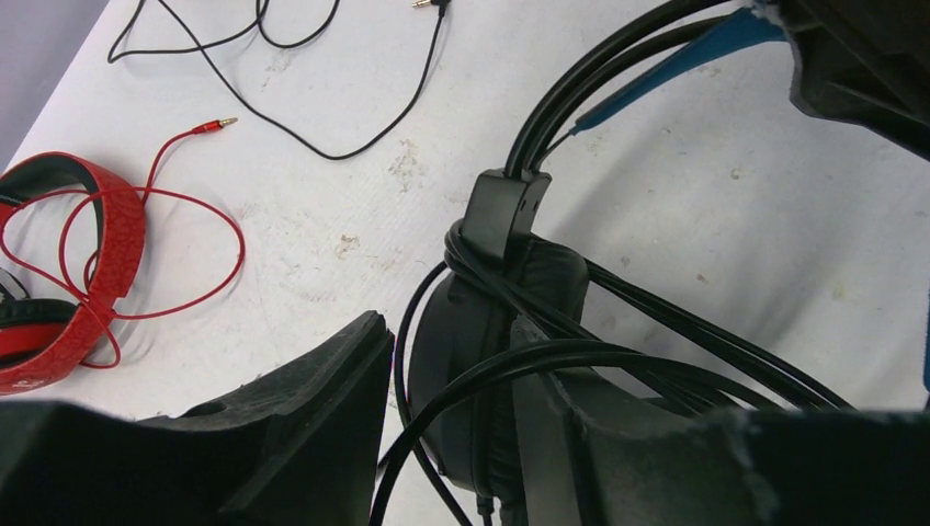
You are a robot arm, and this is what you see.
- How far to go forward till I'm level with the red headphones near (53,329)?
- 10.4 cm.
